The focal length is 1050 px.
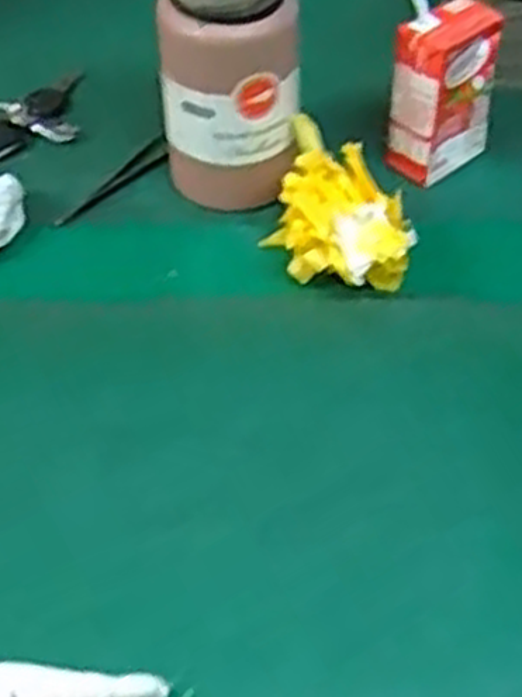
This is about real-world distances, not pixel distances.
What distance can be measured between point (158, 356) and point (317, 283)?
0.374ft

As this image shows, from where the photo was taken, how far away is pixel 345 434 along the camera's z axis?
60.2cm

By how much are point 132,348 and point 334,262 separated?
136 millimetres

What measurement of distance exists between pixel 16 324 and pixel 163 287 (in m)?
0.098

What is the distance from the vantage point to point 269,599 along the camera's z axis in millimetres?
534

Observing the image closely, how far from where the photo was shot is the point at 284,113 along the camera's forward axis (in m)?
0.701

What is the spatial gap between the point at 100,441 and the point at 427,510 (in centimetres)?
18.7

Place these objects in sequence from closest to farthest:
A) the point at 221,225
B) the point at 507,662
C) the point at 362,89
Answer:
the point at 507,662 < the point at 221,225 < the point at 362,89

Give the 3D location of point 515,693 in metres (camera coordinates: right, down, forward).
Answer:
(0.120, 0.163, 0.482)

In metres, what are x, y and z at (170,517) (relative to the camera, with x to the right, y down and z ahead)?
(-0.049, 0.092, 0.566)

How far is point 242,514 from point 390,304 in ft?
0.597

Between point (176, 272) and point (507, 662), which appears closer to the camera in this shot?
point (507, 662)

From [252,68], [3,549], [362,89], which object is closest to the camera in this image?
[3,549]

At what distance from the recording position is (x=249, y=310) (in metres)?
0.675

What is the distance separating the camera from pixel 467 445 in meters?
0.592

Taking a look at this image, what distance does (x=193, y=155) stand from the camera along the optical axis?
2.363ft

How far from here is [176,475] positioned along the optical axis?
0.582 meters

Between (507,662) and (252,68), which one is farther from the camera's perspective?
(252,68)

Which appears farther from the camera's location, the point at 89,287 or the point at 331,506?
the point at 89,287

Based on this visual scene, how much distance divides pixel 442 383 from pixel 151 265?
0.698 feet

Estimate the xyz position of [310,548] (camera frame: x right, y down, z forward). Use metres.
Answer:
(0.026, 0.106, 0.552)

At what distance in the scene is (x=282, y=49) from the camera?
67.5 cm

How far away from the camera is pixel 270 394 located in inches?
24.50
